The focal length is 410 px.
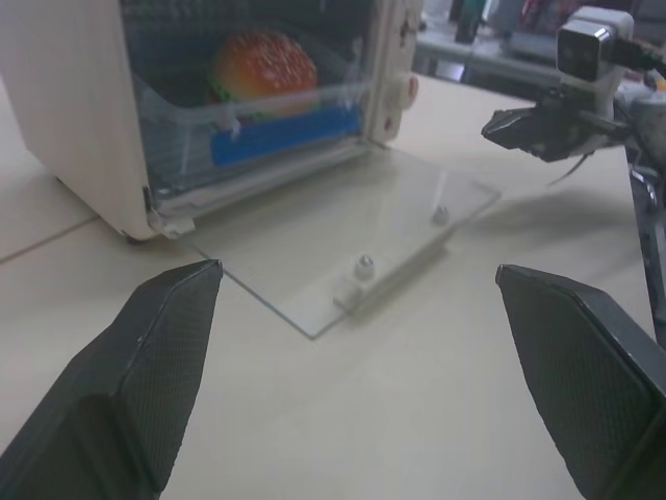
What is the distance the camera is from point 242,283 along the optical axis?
10.58 inches

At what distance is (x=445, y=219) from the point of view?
0.36 m

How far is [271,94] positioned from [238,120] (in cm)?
5.4

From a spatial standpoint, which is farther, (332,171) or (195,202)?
(332,171)

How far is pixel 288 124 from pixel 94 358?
0.902 feet

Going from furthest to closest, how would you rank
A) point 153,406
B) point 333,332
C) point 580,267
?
point 580,267 > point 333,332 > point 153,406

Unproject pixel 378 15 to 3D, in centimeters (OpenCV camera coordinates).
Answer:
(4.0, -21.0, 36.0)

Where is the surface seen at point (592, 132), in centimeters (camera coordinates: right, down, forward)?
(23.0, -10.6, 36.0)

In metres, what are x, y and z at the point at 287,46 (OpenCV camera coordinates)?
(-0.038, -0.170, 0.337)

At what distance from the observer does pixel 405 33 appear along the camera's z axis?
38.6 cm

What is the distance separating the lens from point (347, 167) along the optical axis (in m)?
0.42

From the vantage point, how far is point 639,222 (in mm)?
408

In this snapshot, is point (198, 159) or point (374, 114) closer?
point (198, 159)

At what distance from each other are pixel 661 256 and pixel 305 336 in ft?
1.11

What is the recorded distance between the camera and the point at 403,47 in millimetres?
393

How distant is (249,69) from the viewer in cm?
31.4

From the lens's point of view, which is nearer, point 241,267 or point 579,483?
point 579,483

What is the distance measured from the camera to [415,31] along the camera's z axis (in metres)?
0.40

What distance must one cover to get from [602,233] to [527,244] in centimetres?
9.2

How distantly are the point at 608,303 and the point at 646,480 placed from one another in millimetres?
28

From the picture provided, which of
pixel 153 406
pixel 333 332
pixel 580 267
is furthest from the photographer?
pixel 580 267

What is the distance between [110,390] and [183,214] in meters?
0.23

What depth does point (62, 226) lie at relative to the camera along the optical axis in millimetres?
301
